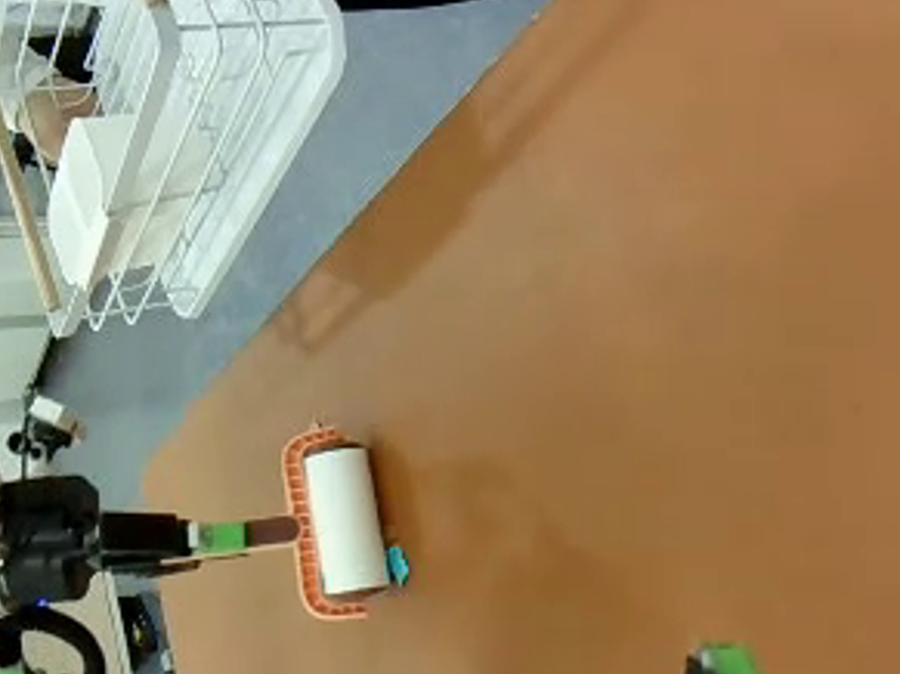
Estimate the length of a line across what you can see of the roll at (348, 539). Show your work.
True span: about 10.6 cm
Edge pixels: (335, 451), (357, 598)
Apparent span = sqrt((357 - 335)^2 + (598 - 451)^2) = 149 px
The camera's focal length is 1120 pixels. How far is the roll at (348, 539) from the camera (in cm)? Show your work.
Depth = focal length * true span / apparent span = 1120 * 10.6 / 149 = 79.7 cm
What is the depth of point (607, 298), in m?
0.585
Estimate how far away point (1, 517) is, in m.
0.771
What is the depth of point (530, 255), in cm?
64.9
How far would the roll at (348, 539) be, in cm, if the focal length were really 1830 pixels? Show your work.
Depth = focal length * true span / apparent span = 1830 * 10.6 / 149 = 130.2 cm
